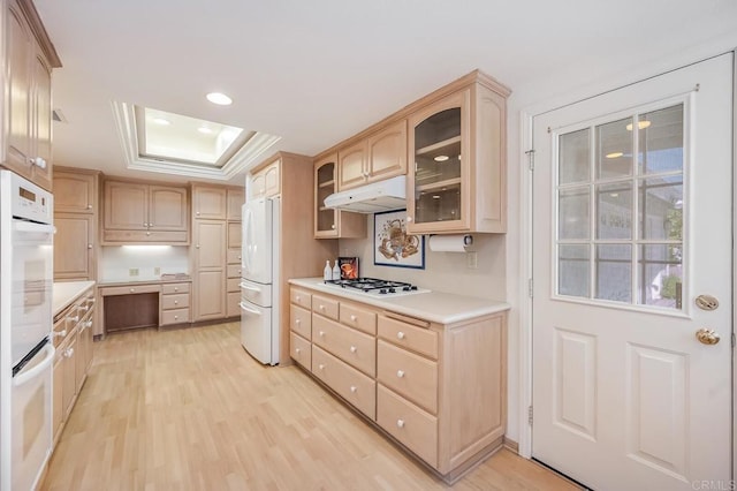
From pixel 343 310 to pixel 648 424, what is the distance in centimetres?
183

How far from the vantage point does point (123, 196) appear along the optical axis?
4605 millimetres

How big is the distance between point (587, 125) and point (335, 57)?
1.39 metres

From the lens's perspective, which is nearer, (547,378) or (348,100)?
(547,378)

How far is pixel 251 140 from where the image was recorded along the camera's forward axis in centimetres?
345

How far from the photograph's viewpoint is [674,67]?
1.43 metres

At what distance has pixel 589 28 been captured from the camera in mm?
1452

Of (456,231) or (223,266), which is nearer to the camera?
(456,231)

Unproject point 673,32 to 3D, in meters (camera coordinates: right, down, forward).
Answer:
(1.35, -0.94, 1.43)

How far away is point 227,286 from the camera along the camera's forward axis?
511 centimetres

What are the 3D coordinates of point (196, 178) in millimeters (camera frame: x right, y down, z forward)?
(-2451, -959, 4590)

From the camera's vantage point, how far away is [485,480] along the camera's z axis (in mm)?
1761

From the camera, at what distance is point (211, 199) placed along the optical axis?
4.98m

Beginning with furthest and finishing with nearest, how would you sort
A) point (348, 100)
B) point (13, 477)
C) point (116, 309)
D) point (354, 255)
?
1. point (116, 309)
2. point (354, 255)
3. point (348, 100)
4. point (13, 477)

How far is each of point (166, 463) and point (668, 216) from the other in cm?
294

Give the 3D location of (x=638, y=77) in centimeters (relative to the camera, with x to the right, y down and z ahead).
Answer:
(129, -80, 154)

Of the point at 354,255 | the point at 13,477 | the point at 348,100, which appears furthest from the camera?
the point at 354,255

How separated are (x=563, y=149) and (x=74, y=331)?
358cm

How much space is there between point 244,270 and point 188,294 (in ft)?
5.69

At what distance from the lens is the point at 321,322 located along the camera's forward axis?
2.79 meters

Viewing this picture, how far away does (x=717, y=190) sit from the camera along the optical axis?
1331mm

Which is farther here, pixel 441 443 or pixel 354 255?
pixel 354 255

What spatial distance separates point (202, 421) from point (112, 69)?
2333 mm
